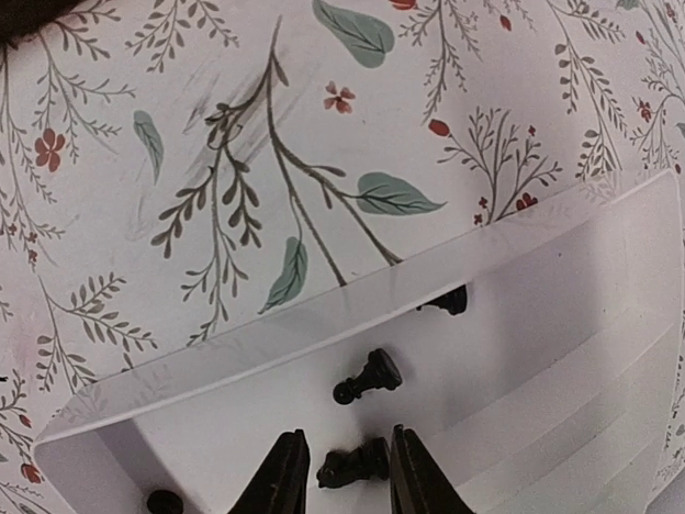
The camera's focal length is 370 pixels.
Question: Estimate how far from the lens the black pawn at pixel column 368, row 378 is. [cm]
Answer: 12.9 cm or so.

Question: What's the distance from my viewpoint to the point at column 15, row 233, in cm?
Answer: I'd estimate 9.8 cm.

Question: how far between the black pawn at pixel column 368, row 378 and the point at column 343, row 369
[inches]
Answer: roughly 0.4 in

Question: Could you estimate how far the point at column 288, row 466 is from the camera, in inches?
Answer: About 3.0 in.

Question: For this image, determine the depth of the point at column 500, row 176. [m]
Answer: Approximately 0.135 m.

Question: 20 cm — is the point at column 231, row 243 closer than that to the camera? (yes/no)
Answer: Yes

